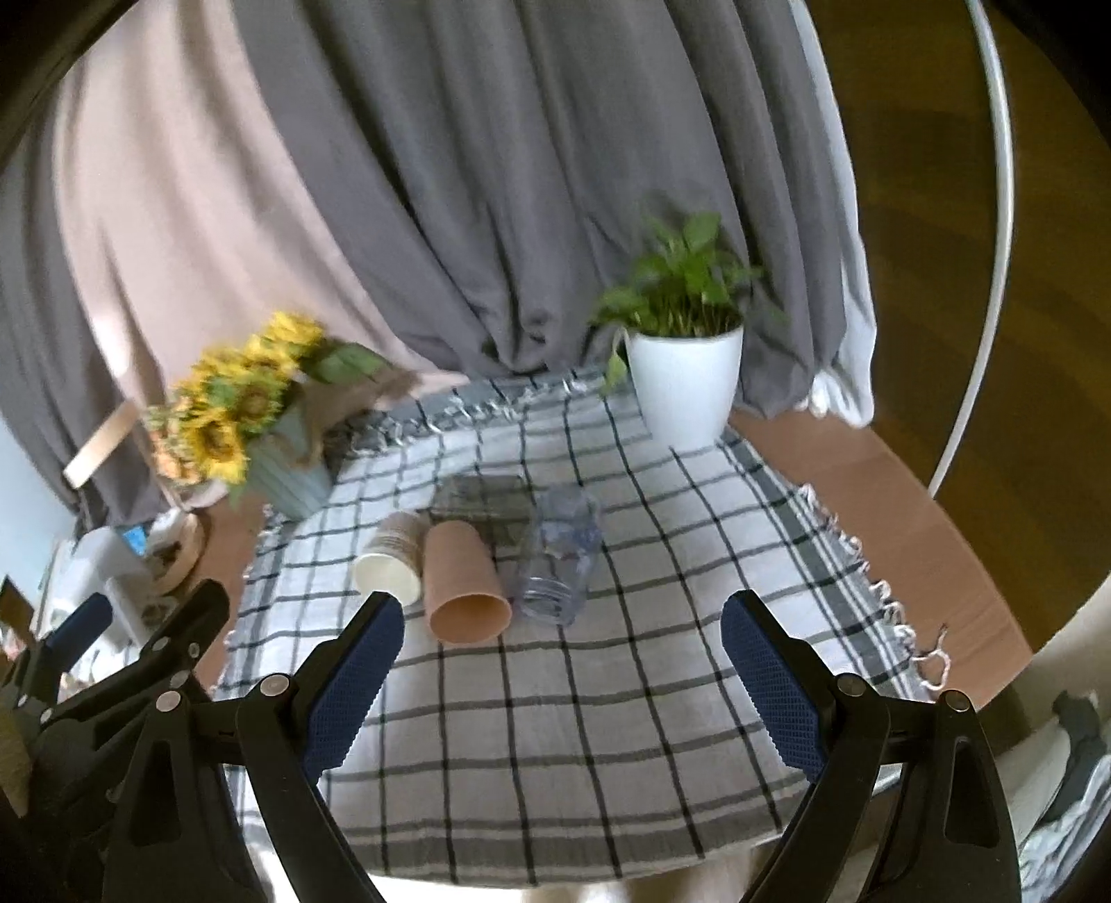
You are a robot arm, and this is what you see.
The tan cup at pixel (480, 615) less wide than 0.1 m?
Yes.
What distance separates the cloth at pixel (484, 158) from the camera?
0.417 m.
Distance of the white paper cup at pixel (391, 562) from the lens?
0.379 m.
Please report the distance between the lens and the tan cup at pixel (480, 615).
0.376 m.
